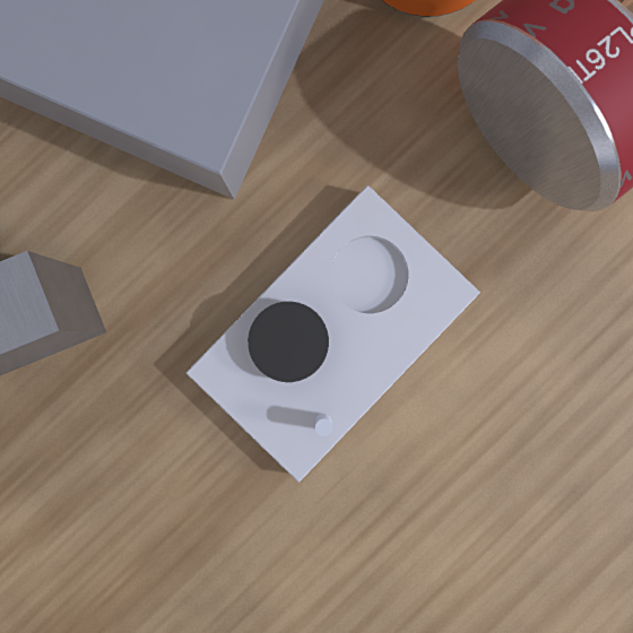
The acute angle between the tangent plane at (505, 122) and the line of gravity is 0°.
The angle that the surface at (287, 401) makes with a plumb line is 90°.
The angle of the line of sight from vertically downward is 2°.
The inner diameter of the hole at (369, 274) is 3.2 cm.
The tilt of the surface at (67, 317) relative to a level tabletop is 90°.
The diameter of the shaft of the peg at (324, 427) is 0.7 cm.
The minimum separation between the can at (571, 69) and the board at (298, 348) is 4.7 cm.
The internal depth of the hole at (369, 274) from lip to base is 0.5 cm.
